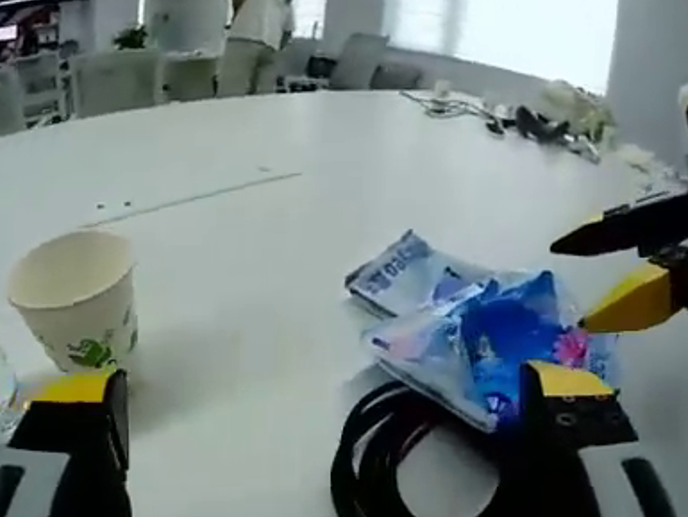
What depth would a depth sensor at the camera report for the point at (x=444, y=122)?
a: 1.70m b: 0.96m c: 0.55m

b

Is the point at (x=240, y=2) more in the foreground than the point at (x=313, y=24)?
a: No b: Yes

b

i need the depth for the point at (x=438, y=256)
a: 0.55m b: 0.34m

b

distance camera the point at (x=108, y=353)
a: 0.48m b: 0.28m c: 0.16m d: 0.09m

c

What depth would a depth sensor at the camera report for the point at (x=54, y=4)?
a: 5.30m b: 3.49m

b

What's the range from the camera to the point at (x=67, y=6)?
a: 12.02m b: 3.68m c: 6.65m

b

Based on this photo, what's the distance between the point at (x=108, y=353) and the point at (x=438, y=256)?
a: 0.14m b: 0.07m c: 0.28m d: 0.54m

c

